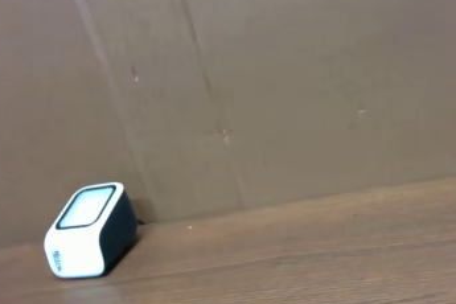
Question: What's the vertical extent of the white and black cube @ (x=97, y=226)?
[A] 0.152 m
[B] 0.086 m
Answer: [B]

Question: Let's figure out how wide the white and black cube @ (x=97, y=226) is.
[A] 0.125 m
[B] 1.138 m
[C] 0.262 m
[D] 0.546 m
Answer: [A]

